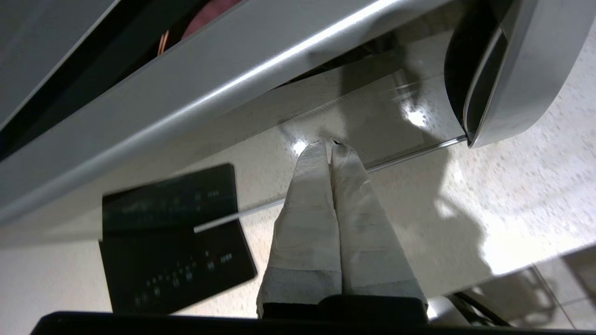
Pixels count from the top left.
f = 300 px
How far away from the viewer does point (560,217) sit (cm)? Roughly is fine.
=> 28 centimetres
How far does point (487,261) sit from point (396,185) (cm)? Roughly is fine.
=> 12 centimetres
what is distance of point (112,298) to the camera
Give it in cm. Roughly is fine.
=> 54 centimetres
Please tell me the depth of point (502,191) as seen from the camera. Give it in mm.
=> 300 millimetres
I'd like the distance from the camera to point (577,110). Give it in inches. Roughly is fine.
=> 11 inches
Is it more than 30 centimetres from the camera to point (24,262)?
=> Yes
